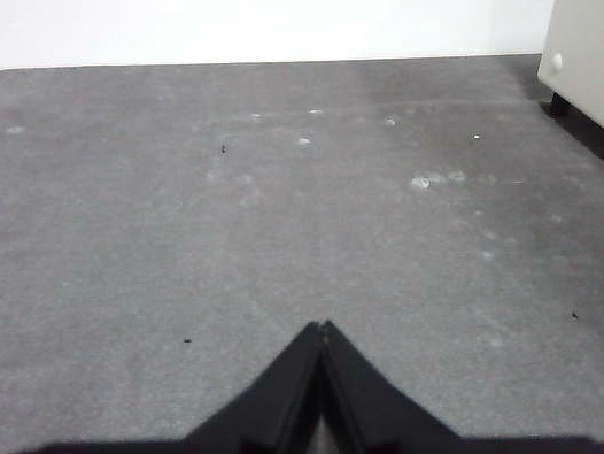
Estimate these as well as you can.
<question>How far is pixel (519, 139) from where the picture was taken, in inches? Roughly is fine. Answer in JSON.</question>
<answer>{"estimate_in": 19}</answer>
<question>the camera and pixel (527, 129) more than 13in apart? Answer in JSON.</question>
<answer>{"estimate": true}</answer>
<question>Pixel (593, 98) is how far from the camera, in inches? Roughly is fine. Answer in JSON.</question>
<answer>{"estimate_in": 18}</answer>
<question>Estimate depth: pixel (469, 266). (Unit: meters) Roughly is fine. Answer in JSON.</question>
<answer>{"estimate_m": 0.33}</answer>
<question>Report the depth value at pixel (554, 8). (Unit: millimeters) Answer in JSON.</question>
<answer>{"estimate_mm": 515}</answer>
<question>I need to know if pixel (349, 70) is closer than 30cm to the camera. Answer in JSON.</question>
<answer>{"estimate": false}</answer>
